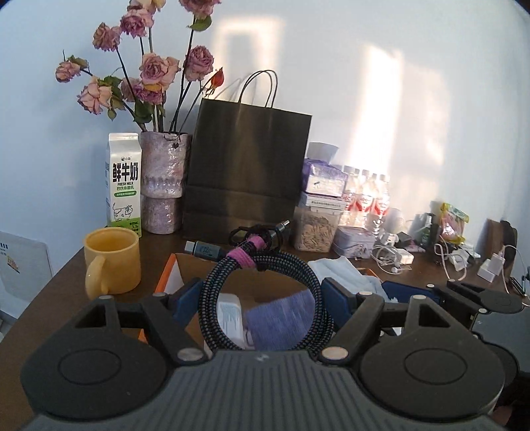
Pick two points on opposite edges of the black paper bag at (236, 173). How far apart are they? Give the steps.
Actual size ≈ 25.9 cm
Endpoints: (189, 166), (301, 185)
Size in the image = √((301 - 189)² + (185 - 166)²) = 114 px
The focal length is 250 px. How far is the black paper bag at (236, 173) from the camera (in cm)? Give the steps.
Distance = focal length · actual size / size in the image = 250 · 25.9 / 114 = 56.8 cm
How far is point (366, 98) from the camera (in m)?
0.623
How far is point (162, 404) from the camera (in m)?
0.039
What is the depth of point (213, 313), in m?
0.133
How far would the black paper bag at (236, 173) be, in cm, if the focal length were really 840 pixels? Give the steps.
Distance = focal length · actual size / size in the image = 840 · 25.9 / 114 = 190.8 cm
